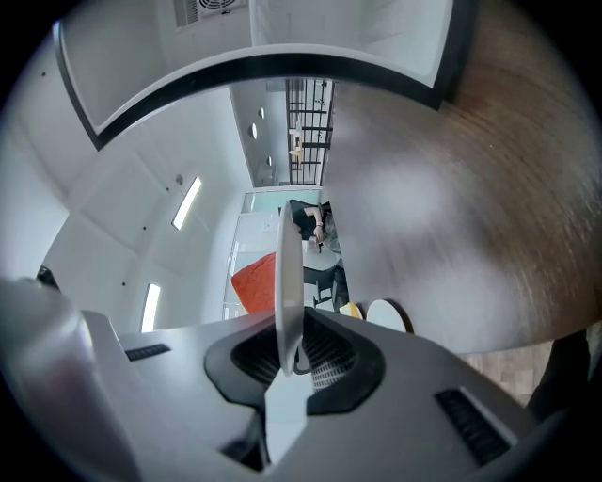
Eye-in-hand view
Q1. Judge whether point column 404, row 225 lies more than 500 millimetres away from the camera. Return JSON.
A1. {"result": false}

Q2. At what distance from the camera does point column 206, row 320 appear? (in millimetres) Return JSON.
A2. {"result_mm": 2267}

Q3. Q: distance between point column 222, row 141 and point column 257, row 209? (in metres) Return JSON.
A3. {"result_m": 1.972}

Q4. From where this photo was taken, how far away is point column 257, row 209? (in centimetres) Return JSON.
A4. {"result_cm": 375.8}

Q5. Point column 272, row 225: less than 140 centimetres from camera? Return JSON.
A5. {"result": false}

